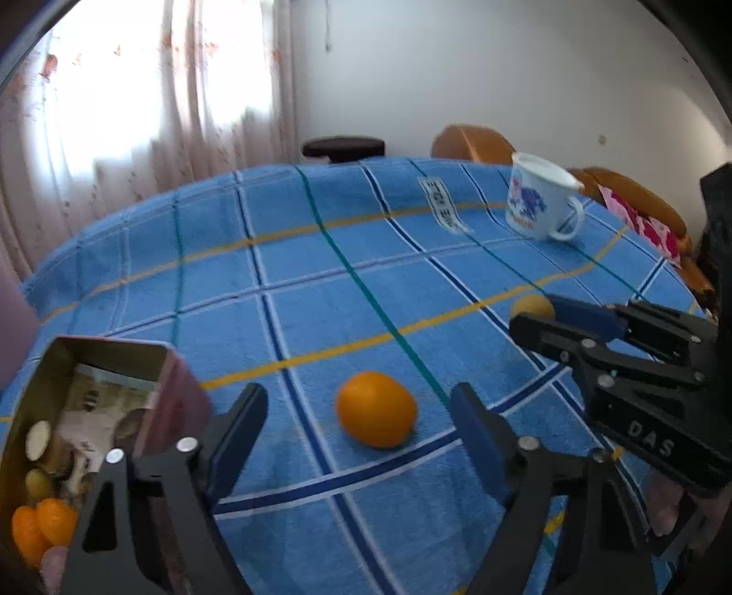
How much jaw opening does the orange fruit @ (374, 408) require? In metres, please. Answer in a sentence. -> The orange fruit @ (374, 408) measures 0.039 metres across.
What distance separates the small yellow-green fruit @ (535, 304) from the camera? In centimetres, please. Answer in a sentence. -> From the lens, the small yellow-green fruit @ (535, 304) is about 13.0 centimetres away.
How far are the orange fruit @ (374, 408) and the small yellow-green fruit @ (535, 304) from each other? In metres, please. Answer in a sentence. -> In the real scene, the orange fruit @ (374, 408) and the small yellow-green fruit @ (535, 304) are separated by 0.101 metres, point to point.
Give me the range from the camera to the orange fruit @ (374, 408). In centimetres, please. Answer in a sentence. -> The orange fruit @ (374, 408) is at a depth of 12.2 centimetres.
